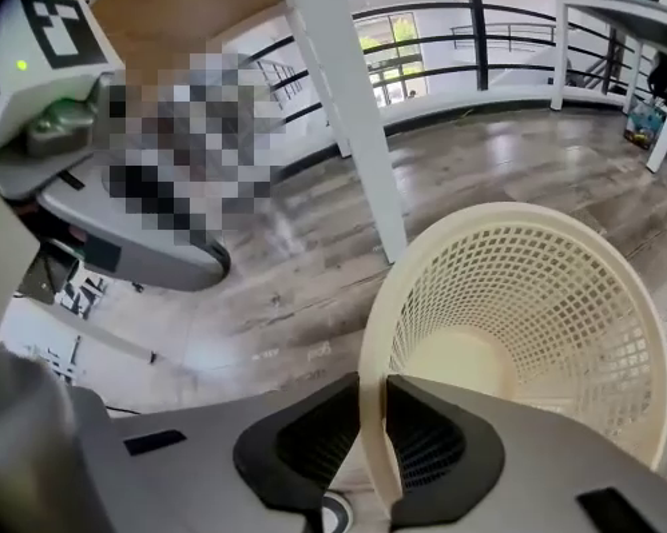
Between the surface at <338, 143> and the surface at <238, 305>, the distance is 32.5 inches.
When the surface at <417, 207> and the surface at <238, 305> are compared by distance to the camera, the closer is the surface at <417, 207>.
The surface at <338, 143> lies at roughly 35.4 inches from the camera.
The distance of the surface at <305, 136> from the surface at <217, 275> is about 50.9 inches.
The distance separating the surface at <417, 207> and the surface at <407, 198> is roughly 2.5 inches.
